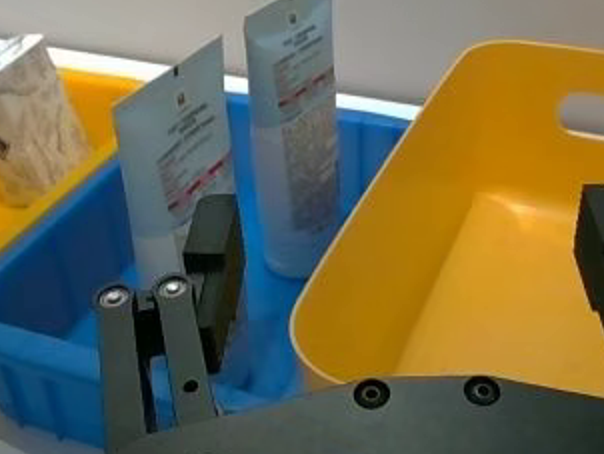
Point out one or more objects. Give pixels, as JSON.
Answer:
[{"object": "blue bin", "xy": [37, 327]}]

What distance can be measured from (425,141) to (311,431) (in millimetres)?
314

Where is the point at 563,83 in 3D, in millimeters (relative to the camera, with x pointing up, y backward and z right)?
(90, -475, 164)

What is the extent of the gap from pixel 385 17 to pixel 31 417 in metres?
0.402

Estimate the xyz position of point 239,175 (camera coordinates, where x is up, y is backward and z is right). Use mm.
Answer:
(37, -554, -43)

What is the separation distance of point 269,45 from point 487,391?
284 millimetres

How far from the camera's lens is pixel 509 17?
597 millimetres

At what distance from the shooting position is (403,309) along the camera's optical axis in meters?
0.437

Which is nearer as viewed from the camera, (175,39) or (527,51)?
(527,51)

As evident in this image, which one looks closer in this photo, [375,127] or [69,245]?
[69,245]

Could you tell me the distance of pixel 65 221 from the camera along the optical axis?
1.419 feet

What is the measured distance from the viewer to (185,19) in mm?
715

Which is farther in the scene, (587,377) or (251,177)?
(251,177)

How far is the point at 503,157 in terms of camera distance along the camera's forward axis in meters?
0.521

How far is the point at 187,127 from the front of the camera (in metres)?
0.336

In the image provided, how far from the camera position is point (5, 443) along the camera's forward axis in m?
0.416

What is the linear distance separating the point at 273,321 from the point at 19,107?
215 mm

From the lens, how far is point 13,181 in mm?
537
